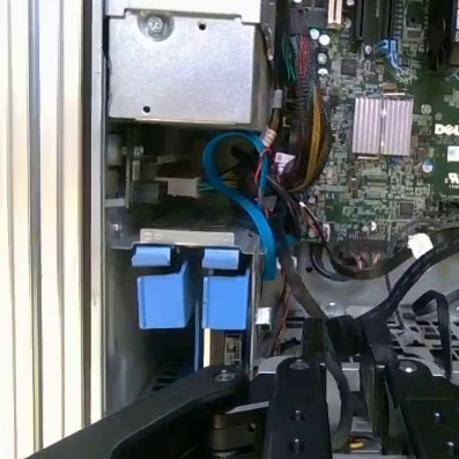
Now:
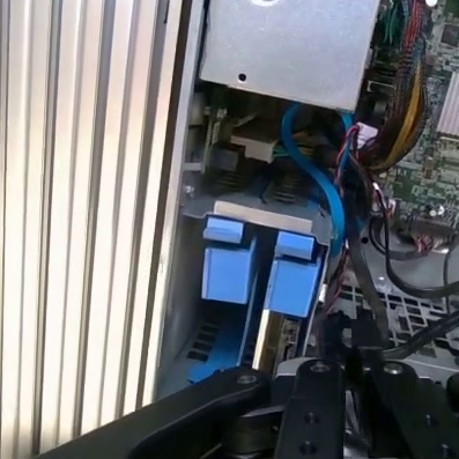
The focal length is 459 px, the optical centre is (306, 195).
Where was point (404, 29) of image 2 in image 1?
[296, 60]
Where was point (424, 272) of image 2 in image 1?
[371, 291]
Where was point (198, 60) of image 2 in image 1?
[105, 101]
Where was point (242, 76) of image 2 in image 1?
[146, 109]
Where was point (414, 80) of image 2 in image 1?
[313, 101]
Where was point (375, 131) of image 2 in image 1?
[292, 157]
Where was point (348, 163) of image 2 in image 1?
[269, 185]
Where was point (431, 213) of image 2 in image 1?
[365, 229]
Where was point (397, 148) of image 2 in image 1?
[312, 166]
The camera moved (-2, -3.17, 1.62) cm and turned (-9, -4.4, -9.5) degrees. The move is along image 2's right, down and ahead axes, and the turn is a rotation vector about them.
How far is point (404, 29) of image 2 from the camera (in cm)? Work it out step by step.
Match in image 1: (296, 60)
Lens distortion: small
Corrected for the turn = (296, 60) rotated by (9, 4.4, 9.5) degrees = (362, -20)
Shift in y = -20 - 29 = -49 px
Pixels from centre = -20 - 195 = -215 px
Depth = (focal length × move down - pixels from centre × move ahead) / shift = (459 × (-3.17) - (-215) × 1.62) / (-49) = (-1455.03 - (-348.3)) / (-49) = -1106.73 / (-49) = 22.6 cm
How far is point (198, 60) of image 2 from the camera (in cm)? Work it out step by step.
Match in image 1: (105, 101)
Lens distortion: small
Corrected for the turn = (105, 101) rotated by (9, 4.4, 9.5) degrees = (161, -3)
Shift in y = -3 - 60 = -63 px
Pixels from centre = -3 - 195 = -198 px
Depth = (focal length × move down - pixels from centre × move ahead) / shift = (459 × (-3.17) - (-198) × 1.62) / (-63) = (-1455.03 - (-320.76)) / (-63) = -1134.27 / (-63) = 18.0 cm
